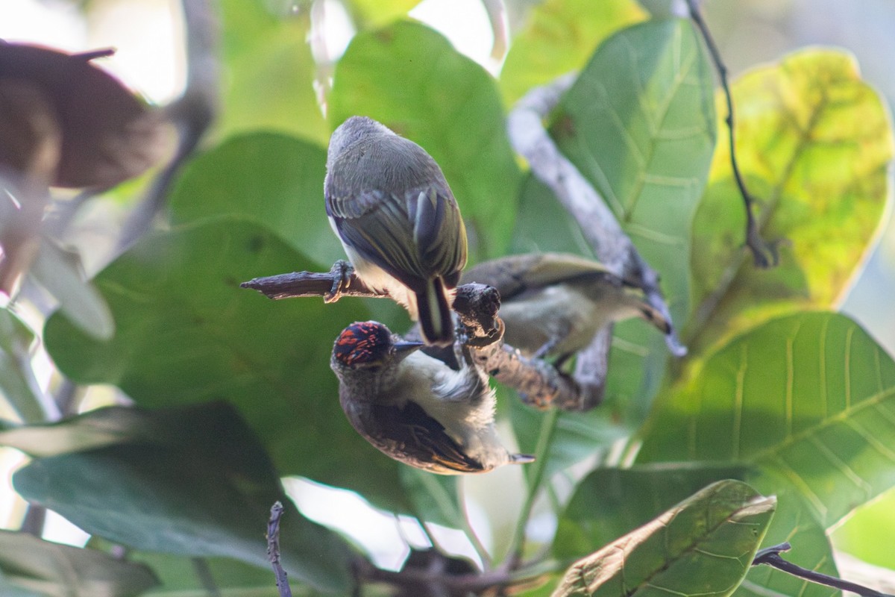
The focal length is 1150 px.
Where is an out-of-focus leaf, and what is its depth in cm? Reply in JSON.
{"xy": [230, 346], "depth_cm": 39.7}
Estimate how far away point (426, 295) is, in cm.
26.7
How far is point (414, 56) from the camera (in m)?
0.40
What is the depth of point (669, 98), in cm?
43.8
